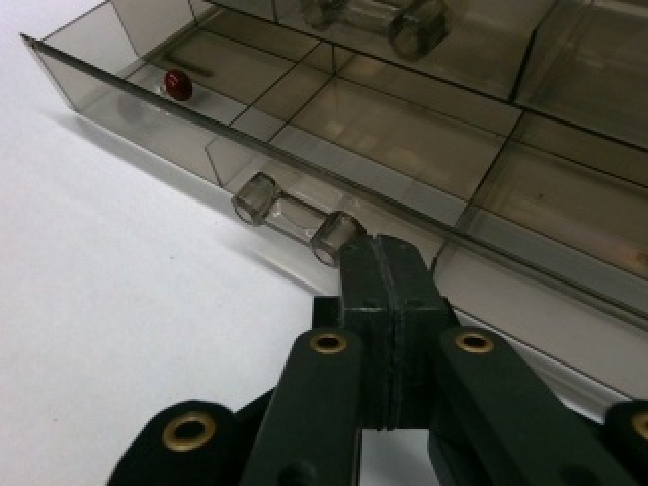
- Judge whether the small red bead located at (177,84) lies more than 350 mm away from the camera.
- no
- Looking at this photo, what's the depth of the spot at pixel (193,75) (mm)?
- roughly 176 mm
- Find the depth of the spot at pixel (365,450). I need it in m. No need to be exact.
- roughly 0.10 m
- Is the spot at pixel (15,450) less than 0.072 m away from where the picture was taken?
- no
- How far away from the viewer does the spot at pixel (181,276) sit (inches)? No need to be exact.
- roughly 5 in
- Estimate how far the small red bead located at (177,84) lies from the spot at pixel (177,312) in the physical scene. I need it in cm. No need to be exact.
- roughly 9 cm
